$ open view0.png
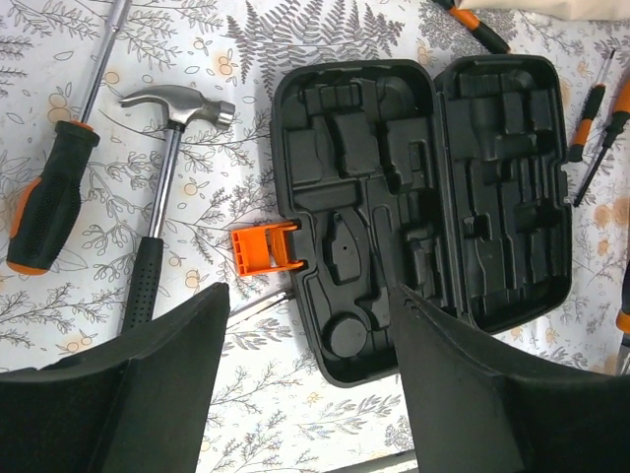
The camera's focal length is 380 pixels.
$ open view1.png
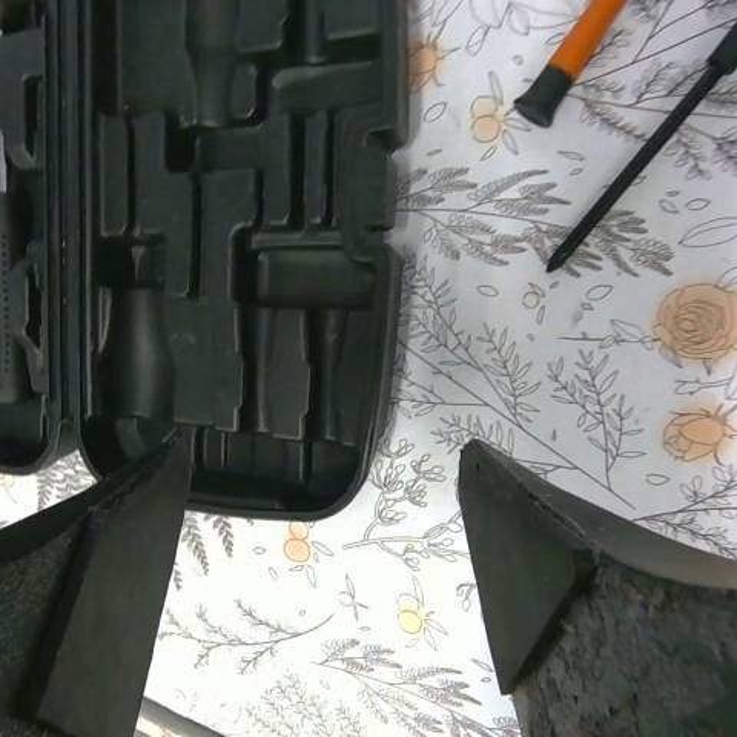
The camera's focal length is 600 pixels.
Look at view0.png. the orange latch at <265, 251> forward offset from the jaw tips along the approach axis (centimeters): 10
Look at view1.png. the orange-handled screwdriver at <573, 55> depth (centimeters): 20
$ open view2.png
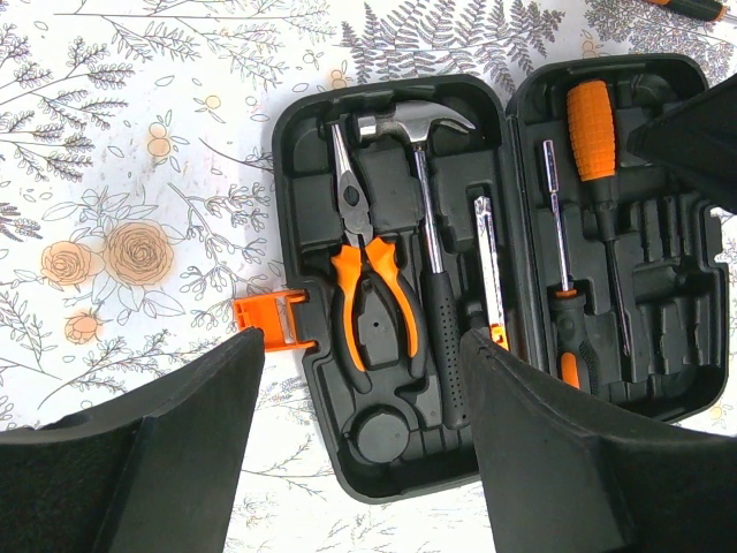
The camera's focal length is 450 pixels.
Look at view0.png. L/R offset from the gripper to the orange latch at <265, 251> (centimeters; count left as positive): +4
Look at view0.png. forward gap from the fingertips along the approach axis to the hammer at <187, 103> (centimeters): 16
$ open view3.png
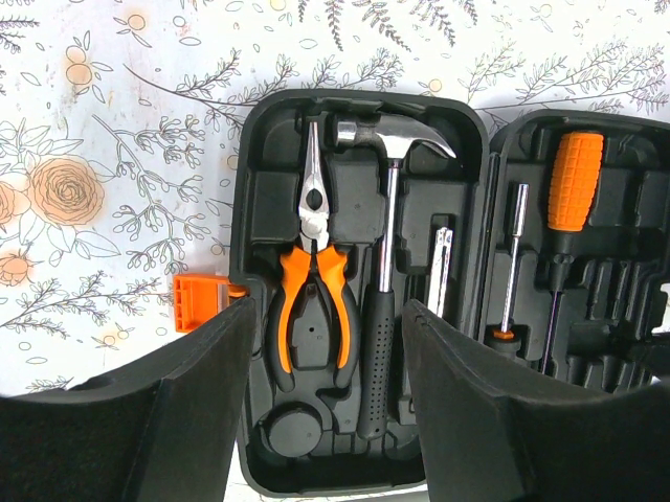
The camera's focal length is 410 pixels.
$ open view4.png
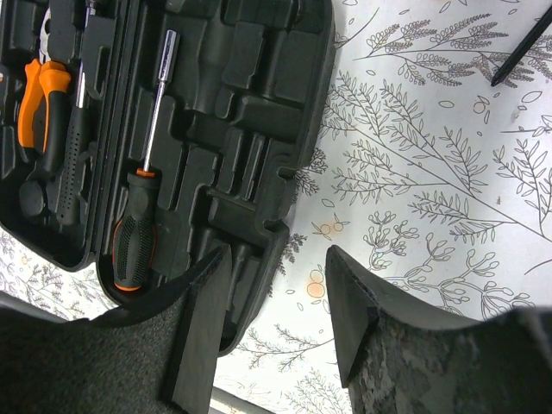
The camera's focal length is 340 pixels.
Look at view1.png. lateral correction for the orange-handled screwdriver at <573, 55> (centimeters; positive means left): -9
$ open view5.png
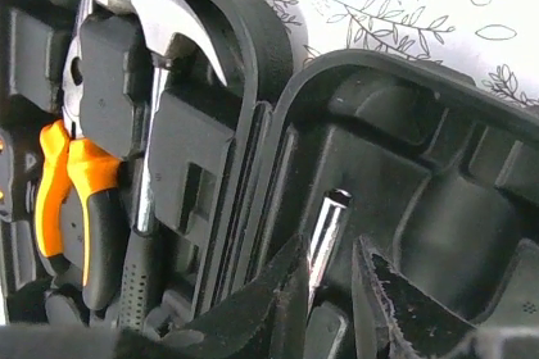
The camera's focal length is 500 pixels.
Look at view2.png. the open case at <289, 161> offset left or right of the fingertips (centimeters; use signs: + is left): +4
